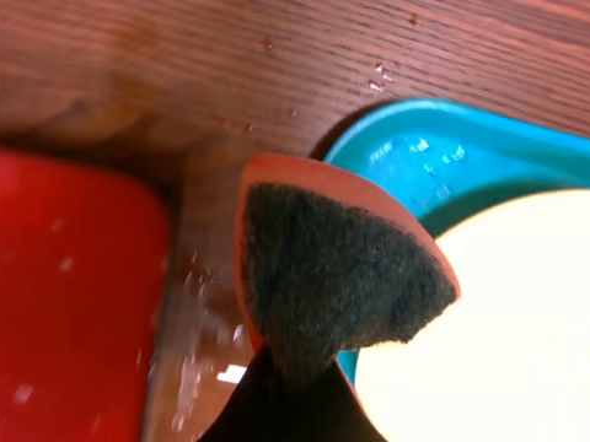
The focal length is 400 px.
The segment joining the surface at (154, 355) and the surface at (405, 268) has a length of 0.18 meters.
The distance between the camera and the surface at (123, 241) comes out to 0.19 meters.
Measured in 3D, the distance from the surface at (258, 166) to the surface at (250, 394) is 0.13 meters.
